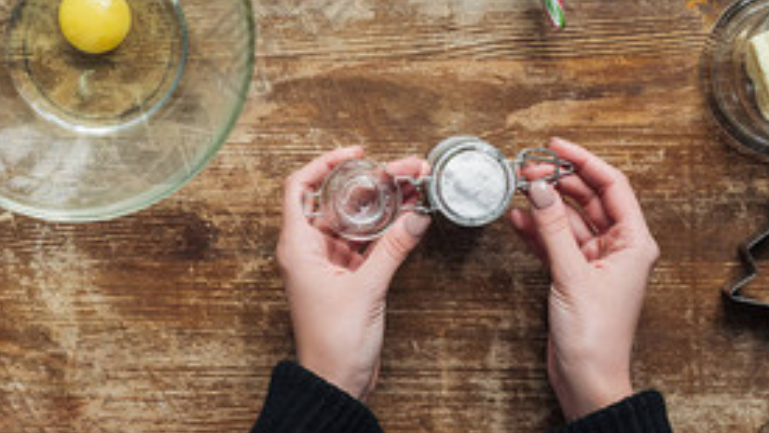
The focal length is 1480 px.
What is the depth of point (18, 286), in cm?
85.0
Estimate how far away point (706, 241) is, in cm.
84.4
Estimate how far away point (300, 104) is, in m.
0.845
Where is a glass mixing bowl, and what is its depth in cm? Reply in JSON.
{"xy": [51, 85], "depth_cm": 82.2}
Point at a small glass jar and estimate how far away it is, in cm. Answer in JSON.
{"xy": [434, 194], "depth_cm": 79.0}
